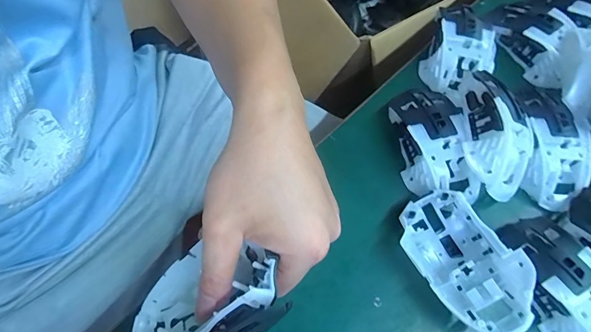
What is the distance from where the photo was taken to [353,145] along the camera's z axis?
1.243 ft

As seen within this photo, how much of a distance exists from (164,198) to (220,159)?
0.755ft

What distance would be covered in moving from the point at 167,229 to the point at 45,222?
0.117 metres

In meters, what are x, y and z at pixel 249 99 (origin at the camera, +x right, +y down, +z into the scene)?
(-0.028, -0.040, 0.225)

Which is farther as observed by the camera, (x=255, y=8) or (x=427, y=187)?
(x=427, y=187)

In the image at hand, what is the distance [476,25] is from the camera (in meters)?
0.366

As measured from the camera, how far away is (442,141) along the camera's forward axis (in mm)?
317

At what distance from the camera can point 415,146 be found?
32.1 centimetres

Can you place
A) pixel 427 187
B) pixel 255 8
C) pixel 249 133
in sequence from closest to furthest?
pixel 249 133 → pixel 255 8 → pixel 427 187

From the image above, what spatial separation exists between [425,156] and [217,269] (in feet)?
0.644

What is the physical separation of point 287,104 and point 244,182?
0.057m

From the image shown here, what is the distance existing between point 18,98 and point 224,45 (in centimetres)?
14.9

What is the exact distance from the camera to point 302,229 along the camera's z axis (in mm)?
217

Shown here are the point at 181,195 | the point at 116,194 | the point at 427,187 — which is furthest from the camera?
the point at 181,195

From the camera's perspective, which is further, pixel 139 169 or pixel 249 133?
pixel 139 169

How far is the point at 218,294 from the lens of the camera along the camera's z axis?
8.87 inches

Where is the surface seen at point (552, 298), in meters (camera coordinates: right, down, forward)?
(0.195, 0.100, 0.278)

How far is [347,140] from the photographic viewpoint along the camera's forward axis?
0.384 meters

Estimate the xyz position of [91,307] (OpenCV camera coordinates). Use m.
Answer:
(-0.193, 0.134, 0.347)

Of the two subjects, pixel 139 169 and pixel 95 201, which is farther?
pixel 139 169

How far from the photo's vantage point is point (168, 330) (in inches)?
9.55

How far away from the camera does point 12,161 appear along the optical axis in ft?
0.907

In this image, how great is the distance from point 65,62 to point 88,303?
0.716ft
